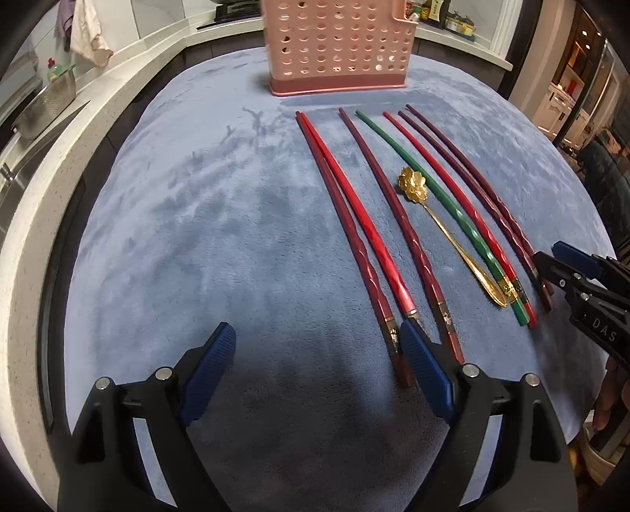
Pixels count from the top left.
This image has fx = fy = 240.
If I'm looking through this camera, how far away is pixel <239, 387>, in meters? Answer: The depth is 0.11 m.
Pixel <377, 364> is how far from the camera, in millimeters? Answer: It's about 113 mm away.
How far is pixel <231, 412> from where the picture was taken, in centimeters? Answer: Roughly 10 cm.
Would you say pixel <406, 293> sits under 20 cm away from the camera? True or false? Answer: True
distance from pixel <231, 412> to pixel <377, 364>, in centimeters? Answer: 8 cm
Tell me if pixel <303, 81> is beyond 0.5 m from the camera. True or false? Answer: False
